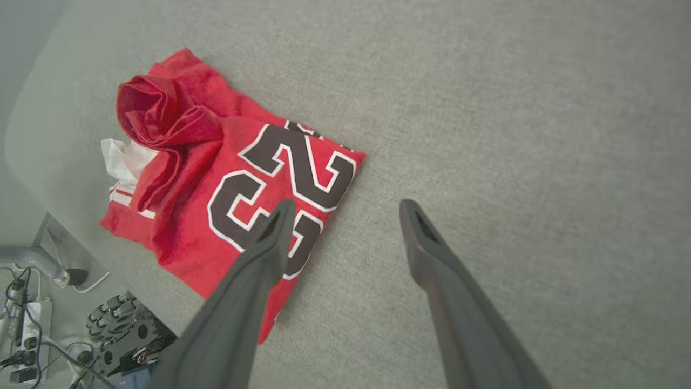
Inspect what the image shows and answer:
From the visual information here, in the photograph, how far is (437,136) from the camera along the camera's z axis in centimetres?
18.3

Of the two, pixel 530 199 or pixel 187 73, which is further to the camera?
pixel 187 73

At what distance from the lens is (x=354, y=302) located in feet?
0.597

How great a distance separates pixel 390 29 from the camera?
214mm

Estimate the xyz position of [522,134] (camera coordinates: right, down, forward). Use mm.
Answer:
(116, -37, 169)

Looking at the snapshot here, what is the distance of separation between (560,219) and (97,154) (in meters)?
0.443

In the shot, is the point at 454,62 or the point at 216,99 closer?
the point at 454,62

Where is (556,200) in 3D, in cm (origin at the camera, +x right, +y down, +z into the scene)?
(13.0, 0.5, 15.7)

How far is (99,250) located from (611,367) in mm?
443

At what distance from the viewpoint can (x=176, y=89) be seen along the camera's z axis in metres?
0.205

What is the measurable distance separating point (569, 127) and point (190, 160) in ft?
0.845

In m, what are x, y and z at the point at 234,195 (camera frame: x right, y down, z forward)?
(-0.075, 0.002, 0.179)

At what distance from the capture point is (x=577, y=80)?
0.168m

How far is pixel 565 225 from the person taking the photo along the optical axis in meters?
0.154

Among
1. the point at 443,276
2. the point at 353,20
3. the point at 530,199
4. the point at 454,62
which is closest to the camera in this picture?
the point at 443,276

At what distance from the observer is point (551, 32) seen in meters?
0.180

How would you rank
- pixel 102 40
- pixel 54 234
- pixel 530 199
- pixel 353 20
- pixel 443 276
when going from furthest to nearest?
pixel 54 234 → pixel 102 40 → pixel 353 20 → pixel 530 199 → pixel 443 276

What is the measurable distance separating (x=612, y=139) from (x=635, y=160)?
0.018m

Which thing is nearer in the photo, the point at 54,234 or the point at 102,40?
the point at 102,40

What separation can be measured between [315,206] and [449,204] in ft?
0.291

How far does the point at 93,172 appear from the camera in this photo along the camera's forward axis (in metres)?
0.296

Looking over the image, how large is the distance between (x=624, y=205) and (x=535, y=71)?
0.331 ft

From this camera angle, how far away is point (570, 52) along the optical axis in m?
0.173
